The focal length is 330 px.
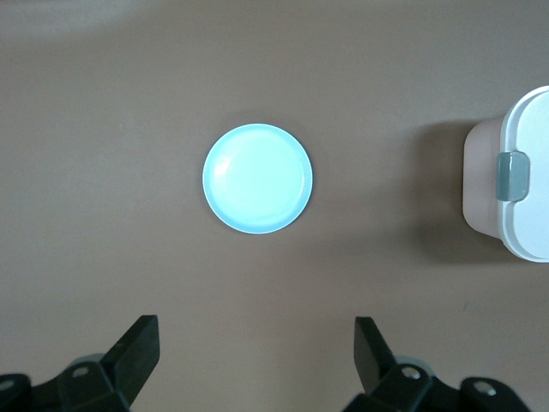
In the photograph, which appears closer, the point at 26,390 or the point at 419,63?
the point at 26,390

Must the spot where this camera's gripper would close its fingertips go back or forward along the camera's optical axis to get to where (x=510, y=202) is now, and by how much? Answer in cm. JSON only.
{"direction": "forward", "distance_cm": 28.0}

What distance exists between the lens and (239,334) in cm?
60.6

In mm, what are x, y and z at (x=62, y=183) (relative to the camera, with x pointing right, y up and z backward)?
(-373, 46, -572)

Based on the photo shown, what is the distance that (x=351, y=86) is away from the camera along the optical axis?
0.571 metres

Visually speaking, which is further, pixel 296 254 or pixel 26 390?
pixel 296 254

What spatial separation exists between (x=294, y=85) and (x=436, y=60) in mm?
250

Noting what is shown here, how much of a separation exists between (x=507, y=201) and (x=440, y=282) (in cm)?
22.0

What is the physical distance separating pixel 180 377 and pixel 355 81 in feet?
2.023

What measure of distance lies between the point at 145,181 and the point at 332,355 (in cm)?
46.3

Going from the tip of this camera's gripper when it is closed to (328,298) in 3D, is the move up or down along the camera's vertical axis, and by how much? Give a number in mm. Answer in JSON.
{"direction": "down", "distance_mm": 99}

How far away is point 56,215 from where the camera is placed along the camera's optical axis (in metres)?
0.576

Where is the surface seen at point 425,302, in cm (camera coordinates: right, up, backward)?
(27.3, -17.2, -61.1)

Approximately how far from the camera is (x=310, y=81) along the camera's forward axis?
22.38 inches

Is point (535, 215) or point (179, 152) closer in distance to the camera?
point (535, 215)

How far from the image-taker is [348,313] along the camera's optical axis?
0.609 metres

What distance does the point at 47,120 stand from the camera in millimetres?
561

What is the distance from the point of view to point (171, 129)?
56.9cm

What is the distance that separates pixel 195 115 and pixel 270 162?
152 millimetres

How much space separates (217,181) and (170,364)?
0.348 m

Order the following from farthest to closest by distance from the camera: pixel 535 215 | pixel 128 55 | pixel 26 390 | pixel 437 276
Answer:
1. pixel 437 276
2. pixel 128 55
3. pixel 535 215
4. pixel 26 390

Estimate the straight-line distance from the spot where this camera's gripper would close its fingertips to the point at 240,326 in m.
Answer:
0.469

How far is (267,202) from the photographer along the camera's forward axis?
0.578 metres

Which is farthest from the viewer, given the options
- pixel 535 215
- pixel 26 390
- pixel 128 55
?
pixel 128 55

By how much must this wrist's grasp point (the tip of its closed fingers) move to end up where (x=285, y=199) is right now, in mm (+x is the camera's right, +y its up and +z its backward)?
(24, 80, -414)

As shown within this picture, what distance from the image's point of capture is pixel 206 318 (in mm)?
601

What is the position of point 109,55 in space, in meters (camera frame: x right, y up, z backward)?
(-0.282, 0.260, -0.554)
